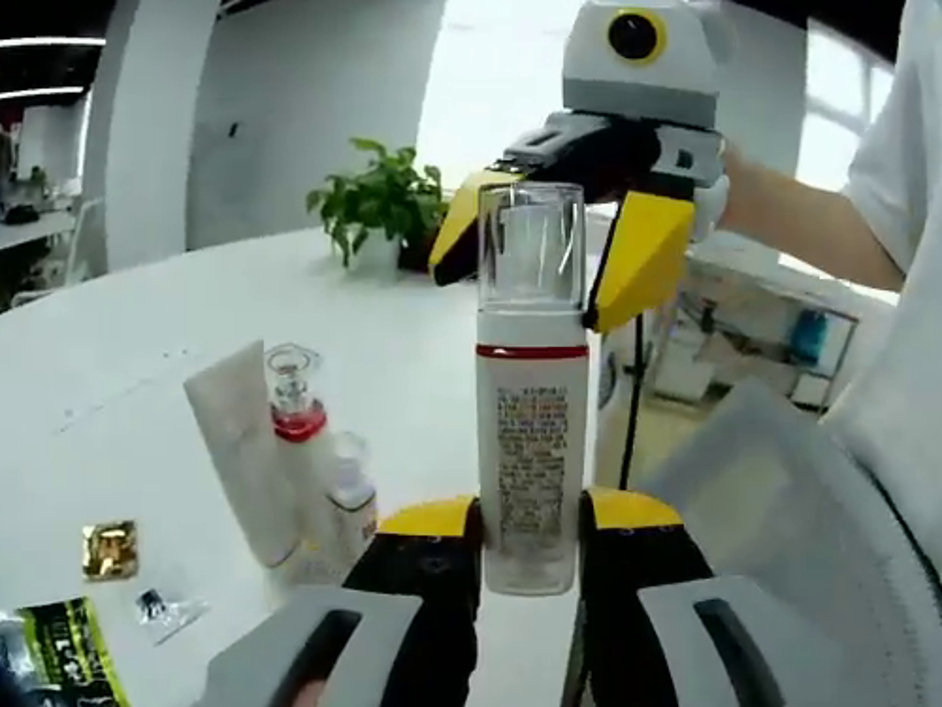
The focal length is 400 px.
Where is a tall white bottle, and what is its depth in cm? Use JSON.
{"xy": [530, 223], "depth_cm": 9.0}
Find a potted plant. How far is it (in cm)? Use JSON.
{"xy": [392, 200], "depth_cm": 92.1}
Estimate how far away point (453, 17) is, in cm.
211.5
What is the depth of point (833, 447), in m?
0.172
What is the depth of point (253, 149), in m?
2.512
